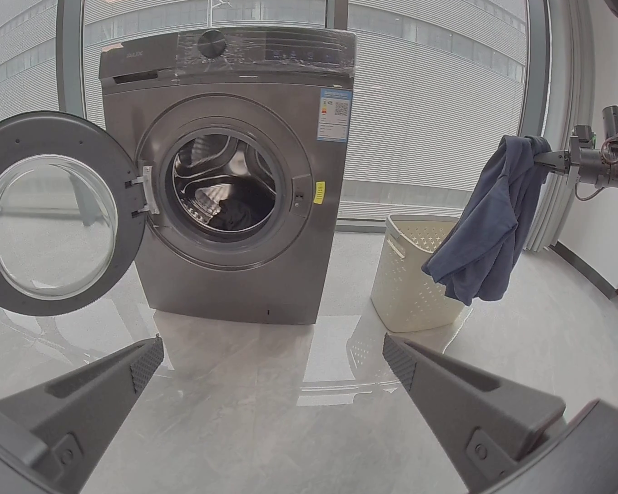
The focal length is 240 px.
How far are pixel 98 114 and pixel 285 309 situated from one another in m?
1.529

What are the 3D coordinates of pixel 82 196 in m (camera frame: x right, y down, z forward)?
(-0.432, -0.089, 0.319)

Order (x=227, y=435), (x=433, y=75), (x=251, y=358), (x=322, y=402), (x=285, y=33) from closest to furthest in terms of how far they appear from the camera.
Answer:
(x=285, y=33)
(x=227, y=435)
(x=322, y=402)
(x=251, y=358)
(x=433, y=75)

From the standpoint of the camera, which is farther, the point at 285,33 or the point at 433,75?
the point at 433,75

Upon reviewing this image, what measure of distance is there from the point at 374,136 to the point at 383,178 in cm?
26.3

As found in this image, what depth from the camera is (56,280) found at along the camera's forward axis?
0.317 m

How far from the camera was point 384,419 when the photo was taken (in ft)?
1.823

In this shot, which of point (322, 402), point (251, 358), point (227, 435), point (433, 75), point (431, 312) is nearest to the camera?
point (227, 435)

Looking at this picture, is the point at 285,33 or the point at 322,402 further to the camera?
the point at 322,402

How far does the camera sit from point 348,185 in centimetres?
136.5

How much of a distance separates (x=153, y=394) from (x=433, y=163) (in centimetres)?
173.6

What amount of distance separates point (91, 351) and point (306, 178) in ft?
2.769

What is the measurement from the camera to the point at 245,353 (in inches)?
26.77

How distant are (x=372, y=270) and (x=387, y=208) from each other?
0.551 metres

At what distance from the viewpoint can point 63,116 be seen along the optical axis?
0.251 metres

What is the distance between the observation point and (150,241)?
1.867 ft

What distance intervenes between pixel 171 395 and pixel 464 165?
189.9 cm

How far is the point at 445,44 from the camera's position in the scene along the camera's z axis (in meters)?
0.970

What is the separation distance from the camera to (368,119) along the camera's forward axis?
1158 mm

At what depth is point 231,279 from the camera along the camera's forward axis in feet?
2.156

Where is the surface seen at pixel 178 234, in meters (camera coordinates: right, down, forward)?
(-0.351, -0.030, 0.574)

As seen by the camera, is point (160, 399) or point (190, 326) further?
point (190, 326)

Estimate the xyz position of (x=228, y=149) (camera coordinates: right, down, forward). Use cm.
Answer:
(-20.4, -25.3, 55.1)
